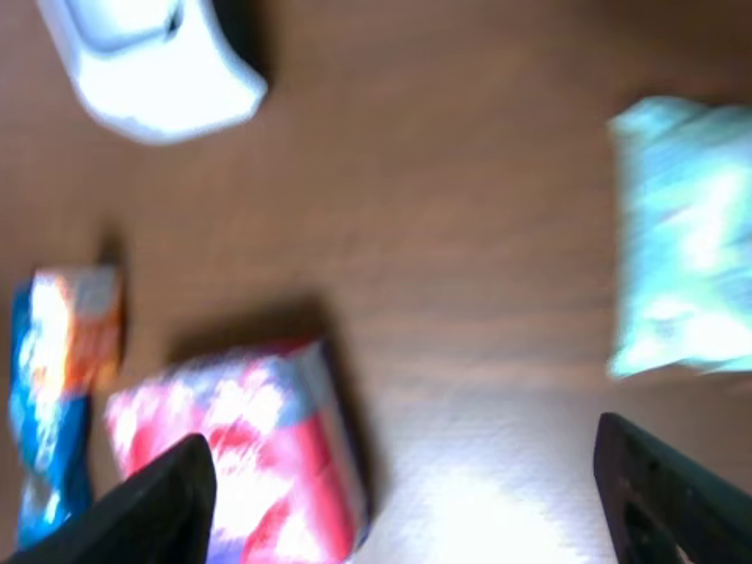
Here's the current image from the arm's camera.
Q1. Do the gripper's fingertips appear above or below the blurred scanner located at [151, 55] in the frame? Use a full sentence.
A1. The gripper's fingertips appear below the blurred scanner located at [151, 55] in the frame.

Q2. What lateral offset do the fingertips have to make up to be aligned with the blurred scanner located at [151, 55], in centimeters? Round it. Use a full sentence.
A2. To line the gripper up with the blurred scanner located at [151, 55], it needs to move 13 cm left.

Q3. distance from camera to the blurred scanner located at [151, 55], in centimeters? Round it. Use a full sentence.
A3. The camera is separated from the blurred scanner located at [151, 55] by 27 cm.

